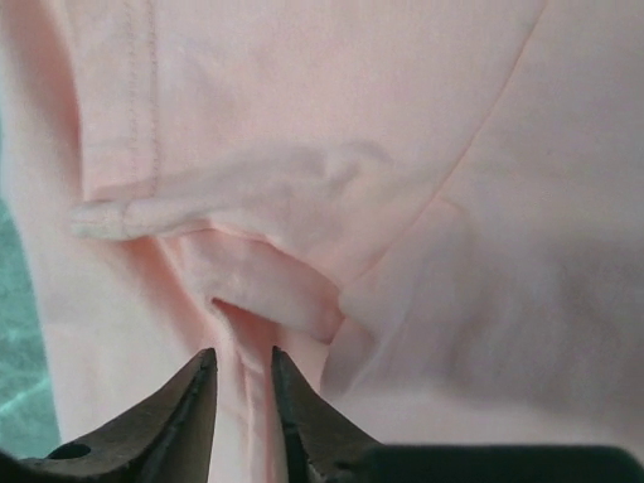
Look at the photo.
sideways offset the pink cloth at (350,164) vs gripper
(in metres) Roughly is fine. Close to 0.03 m right.
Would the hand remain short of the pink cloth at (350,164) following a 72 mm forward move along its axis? no
